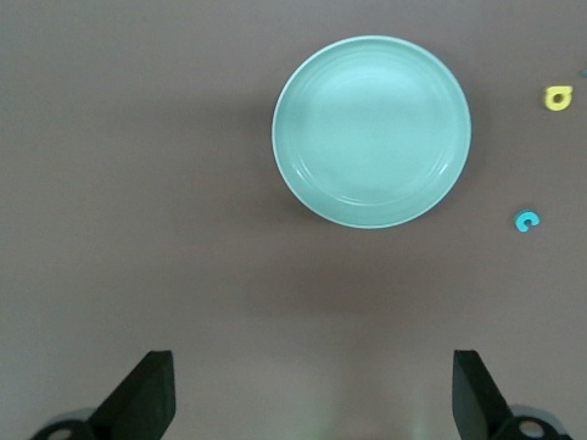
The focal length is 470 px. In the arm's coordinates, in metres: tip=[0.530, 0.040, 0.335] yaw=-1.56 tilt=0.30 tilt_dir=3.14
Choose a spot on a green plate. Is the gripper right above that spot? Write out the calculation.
Green plate: pixel (372, 116)
Going straight down, the gripper lands at: (335, 114)
Offset right in the image ≈ 0.038 m
Offset up in the image ≈ -0.002 m
Image right, in the arm's axes = (cos(yaw), sin(yaw)) = (cos(-1.56), sin(-1.56)) = (0.011, -1.000)
Image up, in the arm's axes = (-sin(yaw), cos(yaw)) = (1.000, 0.011)
Move = offset right × image right + offset up × image up = 0.038 × (0.011, -1.000) + (-0.002) × (1.000, 0.011) = (-0.002, -0.038) m
Target = tip + move = (0.530, 0.040) + (-0.002, -0.038) = (0.528, 0.002) m
Length of the move = √((-0.002)² + (-0.038)²) = 0.038 m
Lined up (within 0.02 m)? 0.038 ≥ 0.02, so no
